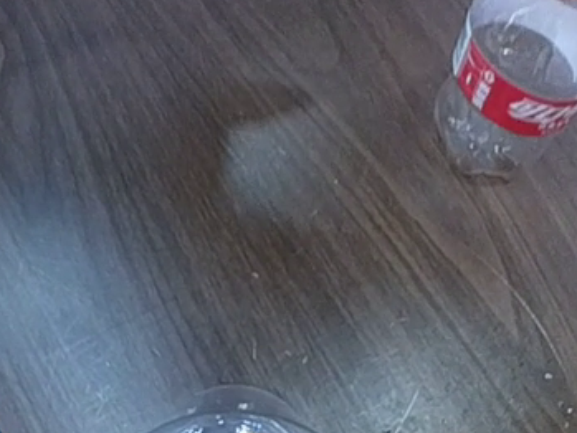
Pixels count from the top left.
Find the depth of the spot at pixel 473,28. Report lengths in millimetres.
213mm
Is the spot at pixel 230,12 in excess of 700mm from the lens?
no
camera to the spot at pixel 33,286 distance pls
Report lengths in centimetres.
28.6cm
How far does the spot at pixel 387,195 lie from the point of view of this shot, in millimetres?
295mm
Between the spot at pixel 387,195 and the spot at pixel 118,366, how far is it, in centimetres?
16.6cm
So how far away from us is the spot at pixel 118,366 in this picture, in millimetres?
271mm
